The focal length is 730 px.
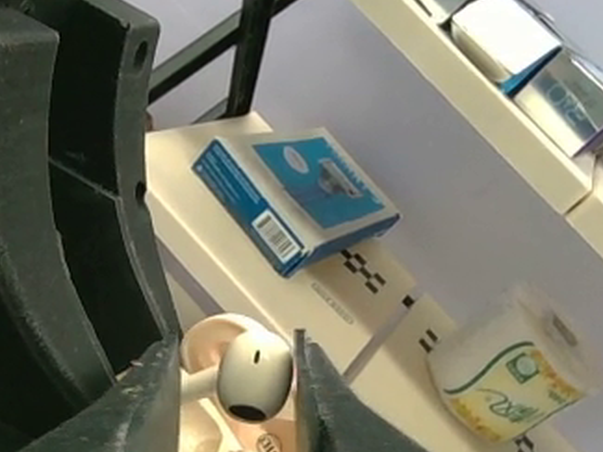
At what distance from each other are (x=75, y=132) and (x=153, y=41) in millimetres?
27

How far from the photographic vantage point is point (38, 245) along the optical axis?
124 mm

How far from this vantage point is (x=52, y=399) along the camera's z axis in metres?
0.128

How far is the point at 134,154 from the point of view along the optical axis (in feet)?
0.540

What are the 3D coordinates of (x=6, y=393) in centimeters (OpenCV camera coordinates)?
(-5.4, 3.1, 13.0)

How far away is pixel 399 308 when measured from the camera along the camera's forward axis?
637 millimetres

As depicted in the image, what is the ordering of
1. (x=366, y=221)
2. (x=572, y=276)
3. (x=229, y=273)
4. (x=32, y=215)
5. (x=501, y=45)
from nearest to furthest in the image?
1. (x=32, y=215)
2. (x=501, y=45)
3. (x=229, y=273)
4. (x=366, y=221)
5. (x=572, y=276)

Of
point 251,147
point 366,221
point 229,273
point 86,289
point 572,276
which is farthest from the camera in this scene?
point 572,276

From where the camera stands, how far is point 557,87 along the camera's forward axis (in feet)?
1.345

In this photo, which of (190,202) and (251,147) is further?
(251,147)

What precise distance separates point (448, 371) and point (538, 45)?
27.6 centimetres

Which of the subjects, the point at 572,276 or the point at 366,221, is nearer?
the point at 366,221

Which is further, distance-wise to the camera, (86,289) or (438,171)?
(438,171)

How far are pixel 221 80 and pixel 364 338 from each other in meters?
0.342

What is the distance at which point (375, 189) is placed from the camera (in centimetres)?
69.3

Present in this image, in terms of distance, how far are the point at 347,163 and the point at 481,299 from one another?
184 mm

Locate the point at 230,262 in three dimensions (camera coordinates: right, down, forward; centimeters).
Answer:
(-4.9, 2.5, 49.9)

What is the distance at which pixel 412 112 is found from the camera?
0.700m

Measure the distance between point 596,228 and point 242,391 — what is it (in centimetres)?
29.9

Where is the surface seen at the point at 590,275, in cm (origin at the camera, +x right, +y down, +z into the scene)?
(26.3, 4.5, 67.4)

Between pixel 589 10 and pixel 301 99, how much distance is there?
27.0cm

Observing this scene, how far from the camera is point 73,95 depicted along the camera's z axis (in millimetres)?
152

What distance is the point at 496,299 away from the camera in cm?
58.4
